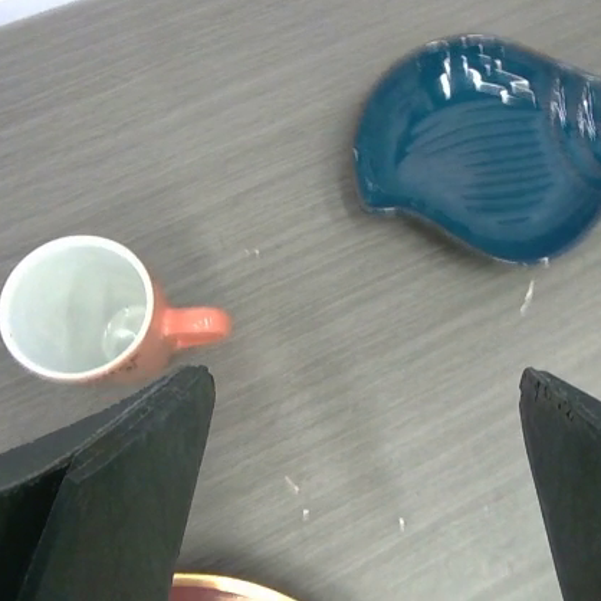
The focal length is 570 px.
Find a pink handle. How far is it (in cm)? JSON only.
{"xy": [199, 325], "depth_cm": 27.7}
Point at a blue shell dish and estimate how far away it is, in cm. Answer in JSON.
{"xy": [512, 145], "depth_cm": 37.3}
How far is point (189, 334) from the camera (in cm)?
28.1
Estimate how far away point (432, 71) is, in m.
0.364
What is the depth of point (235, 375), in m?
0.340
